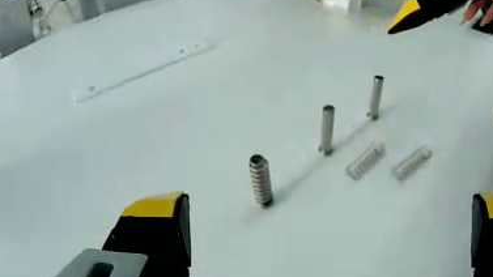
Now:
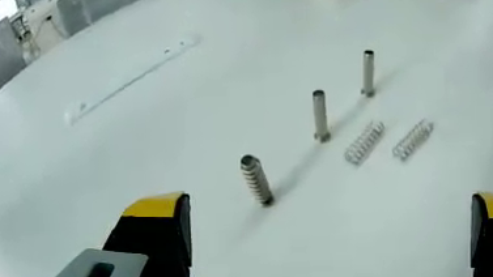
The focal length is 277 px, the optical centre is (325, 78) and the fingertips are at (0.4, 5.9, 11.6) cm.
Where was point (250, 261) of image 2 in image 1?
[246, 259]
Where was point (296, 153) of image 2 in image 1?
[299, 162]
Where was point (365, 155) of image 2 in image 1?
[365, 172]
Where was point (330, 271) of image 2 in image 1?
[323, 275]
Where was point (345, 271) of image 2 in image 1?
out of view
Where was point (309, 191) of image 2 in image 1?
[309, 199]
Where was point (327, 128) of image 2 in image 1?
[332, 143]
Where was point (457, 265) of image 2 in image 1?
out of view
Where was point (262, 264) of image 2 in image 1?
[257, 262]
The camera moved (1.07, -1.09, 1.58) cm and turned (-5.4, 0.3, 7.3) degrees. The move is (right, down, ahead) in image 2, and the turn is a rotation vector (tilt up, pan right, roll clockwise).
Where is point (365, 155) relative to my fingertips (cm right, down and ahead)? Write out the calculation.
Match in image 1: (365, 172)
Lens distortion: too large to triangulate
Estimated depth ≈ 25.9 cm
Right of the camera ≈ 3.9 cm
Down from the camera ≈ 7.4 cm
Offset = (right, down, depth) - fingertips = (3.9, 7.4, 25.9) - (0.4, 5.9, 11.6) = (3.5, 1.5, 14.3) cm
Between the fingers? no
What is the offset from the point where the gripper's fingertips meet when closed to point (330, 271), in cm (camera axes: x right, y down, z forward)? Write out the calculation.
Match in image 1: (323, 275)
Lens distortion: large, but it mostly cancels out here
Without the rotation = (323, 275) rotated by (5.4, -0.3, -7.3) degrees = (344, 237)
Disparity in y = 237 - 271 = -34 px
Pixels from centre = 237 - 78 = 159 px
Depth = (focal length · move down - pixels from centre · move ahead) / disparity = (277 · (-1.09) - 159 · 1.58) / (-34) = (-301.93 - 251.22) / (-34) = -553.15 / (-34) = 16.3 cm
Right of the camera ≈ 0.3 cm
Down from the camera ≈ 13.7 cm
Offset = (right, down, depth) - fingertips = (0.3, 13.7, 16.3) - (0.4, 5.9, 11.6) = (-0.1, 7.8, 4.7) cm
Between the fingers? no
